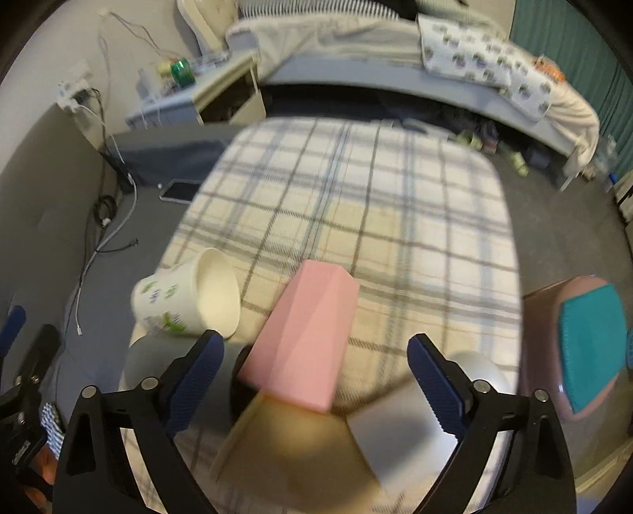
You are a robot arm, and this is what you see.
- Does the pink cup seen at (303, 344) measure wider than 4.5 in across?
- no
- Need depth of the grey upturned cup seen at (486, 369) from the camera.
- 4.5 in
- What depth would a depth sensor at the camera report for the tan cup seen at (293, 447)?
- 3.9 in
